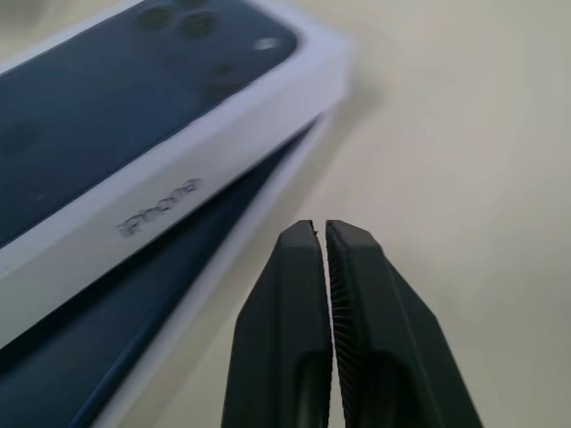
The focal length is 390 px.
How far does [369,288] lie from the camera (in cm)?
6.7

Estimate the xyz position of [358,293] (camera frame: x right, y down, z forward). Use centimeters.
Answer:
(1.2, 1.3, 6.6)

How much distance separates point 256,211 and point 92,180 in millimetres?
60

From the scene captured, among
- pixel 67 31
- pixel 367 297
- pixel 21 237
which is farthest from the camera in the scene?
pixel 67 31

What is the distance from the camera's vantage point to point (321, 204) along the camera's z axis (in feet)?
0.511

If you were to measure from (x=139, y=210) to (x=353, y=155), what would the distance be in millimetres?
90

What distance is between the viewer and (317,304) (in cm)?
6.4

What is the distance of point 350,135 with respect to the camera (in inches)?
6.60

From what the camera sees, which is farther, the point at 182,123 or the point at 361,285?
the point at 182,123

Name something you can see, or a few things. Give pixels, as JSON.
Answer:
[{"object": "white box", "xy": [195, 311]}]

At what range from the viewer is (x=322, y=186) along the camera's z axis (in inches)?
6.25

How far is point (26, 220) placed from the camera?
0.105 metres

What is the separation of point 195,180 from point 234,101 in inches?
1.13

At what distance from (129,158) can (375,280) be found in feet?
0.267

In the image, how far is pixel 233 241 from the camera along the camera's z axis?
0.474 feet

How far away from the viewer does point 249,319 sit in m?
0.065

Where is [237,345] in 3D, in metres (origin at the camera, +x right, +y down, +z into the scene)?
(-0.008, 0.021, 0.062)

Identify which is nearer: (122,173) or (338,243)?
(338,243)
